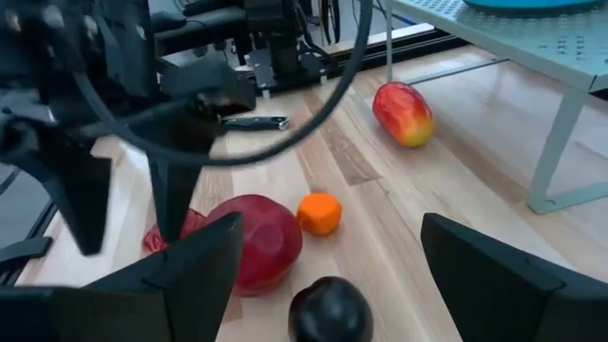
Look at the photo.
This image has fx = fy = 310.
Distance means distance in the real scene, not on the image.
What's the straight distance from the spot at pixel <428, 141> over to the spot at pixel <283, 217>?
23.8 cm
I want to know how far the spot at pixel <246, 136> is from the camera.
46.4 cm
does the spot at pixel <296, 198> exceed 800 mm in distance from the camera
no
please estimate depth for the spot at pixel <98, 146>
51.2 cm
